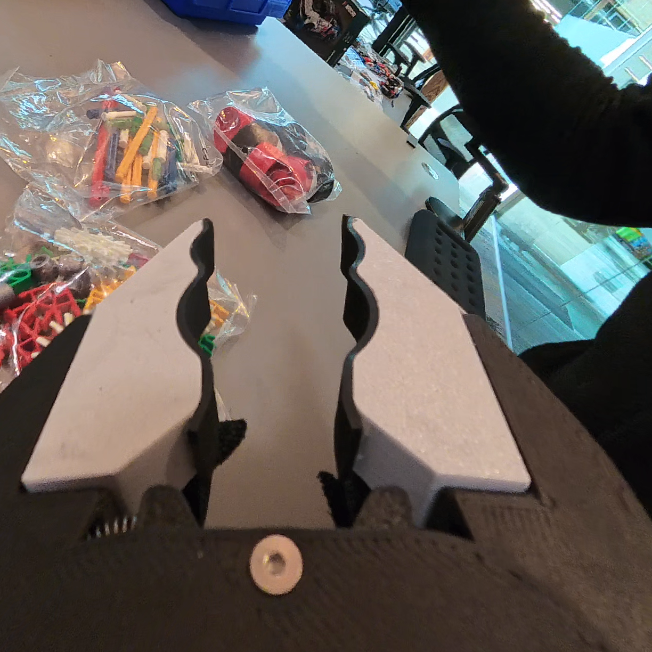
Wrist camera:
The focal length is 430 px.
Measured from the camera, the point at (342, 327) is 33.0 cm away.
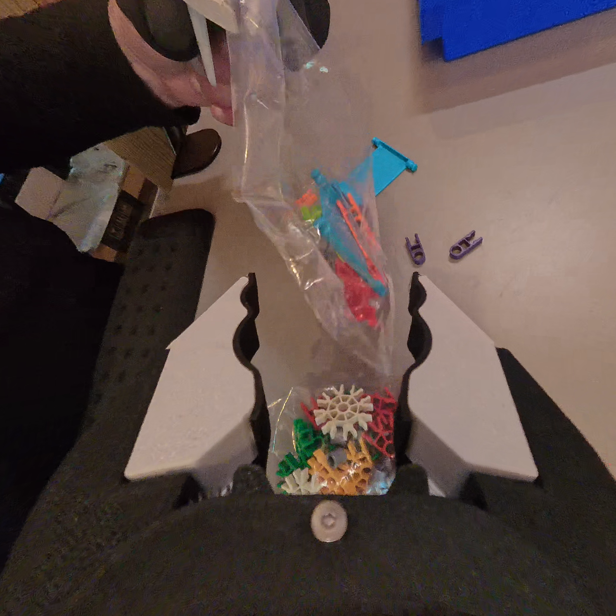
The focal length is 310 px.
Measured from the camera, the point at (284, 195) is 11.5 cm away.
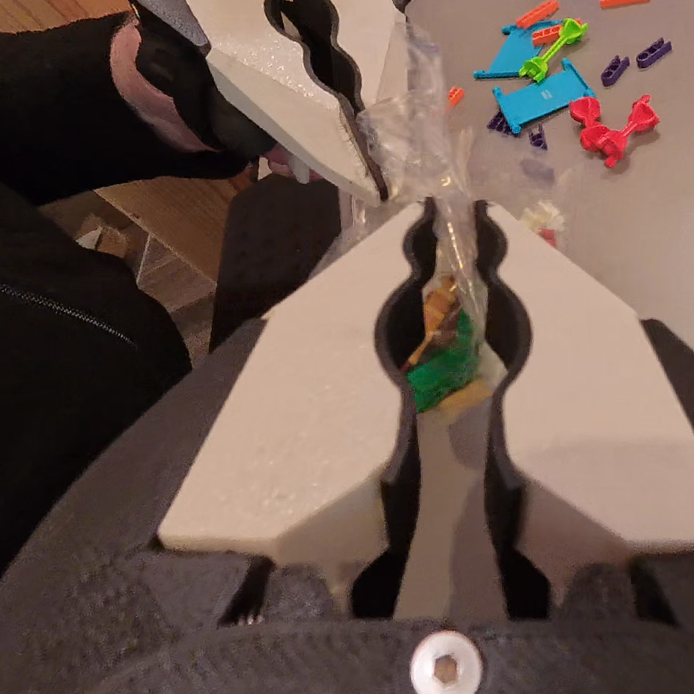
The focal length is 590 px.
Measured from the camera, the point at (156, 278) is 262.3 cm away.
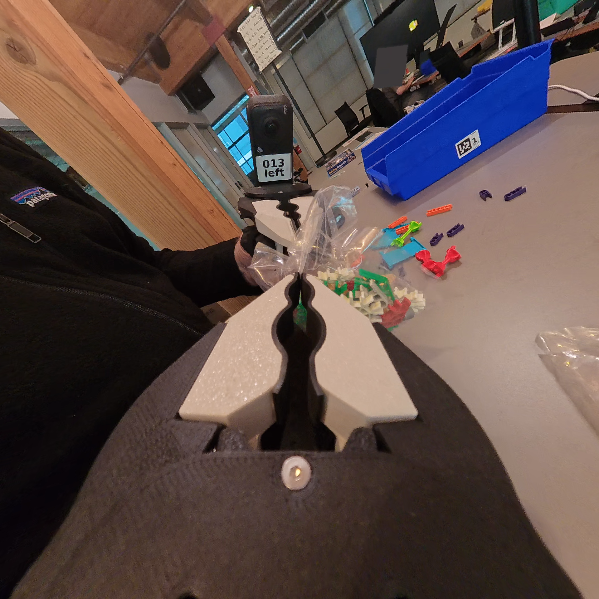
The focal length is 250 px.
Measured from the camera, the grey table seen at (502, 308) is 24.7 cm away.
